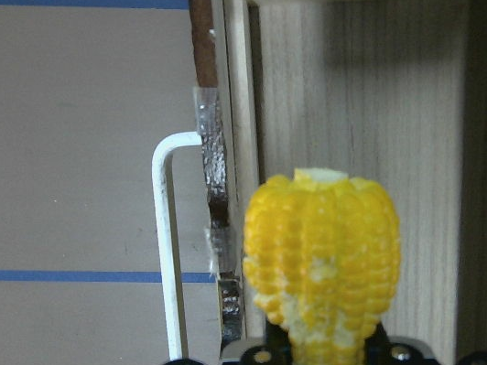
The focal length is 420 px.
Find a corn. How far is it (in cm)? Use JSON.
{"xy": [322, 259], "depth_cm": 11.1}
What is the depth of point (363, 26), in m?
0.244
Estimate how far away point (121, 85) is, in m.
0.364
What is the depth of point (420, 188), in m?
0.259
